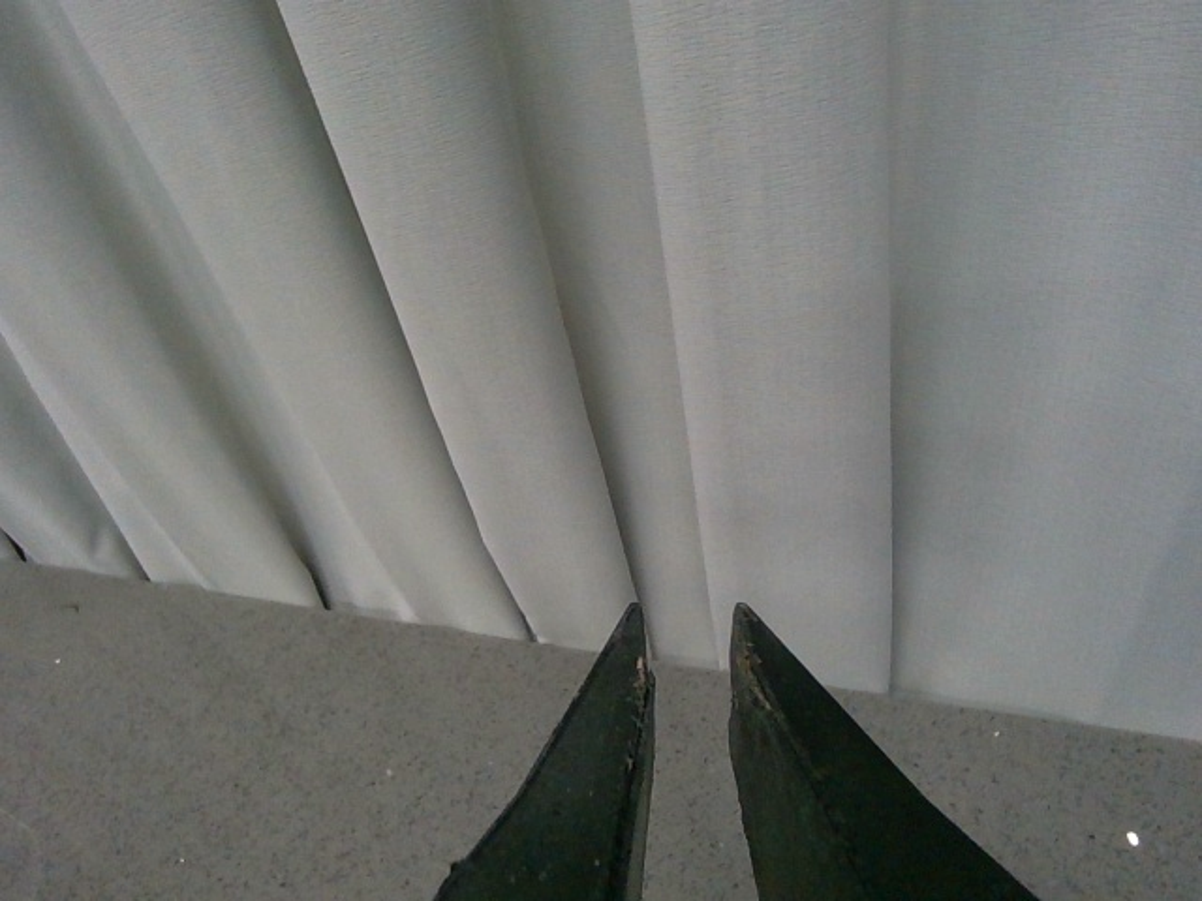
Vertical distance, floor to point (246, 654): 0.0 cm
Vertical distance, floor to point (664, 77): 33.7 cm
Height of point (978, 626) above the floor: 4.9 cm
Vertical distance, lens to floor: 39.0 cm
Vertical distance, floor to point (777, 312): 25.0 cm
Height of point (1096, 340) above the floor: 22.2 cm
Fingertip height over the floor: 31.0 cm
